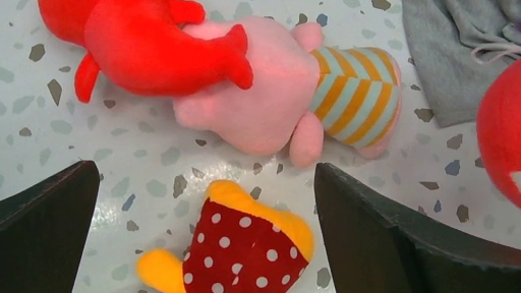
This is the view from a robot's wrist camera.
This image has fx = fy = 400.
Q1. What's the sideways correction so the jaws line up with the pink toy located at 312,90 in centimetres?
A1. right by 7.6

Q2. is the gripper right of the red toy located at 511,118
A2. No

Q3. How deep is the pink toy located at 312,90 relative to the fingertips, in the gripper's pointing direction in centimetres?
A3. 13.6

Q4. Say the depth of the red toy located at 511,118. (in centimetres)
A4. 21.7

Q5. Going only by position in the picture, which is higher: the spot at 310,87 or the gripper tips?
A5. The spot at 310,87

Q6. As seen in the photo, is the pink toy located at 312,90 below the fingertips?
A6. No

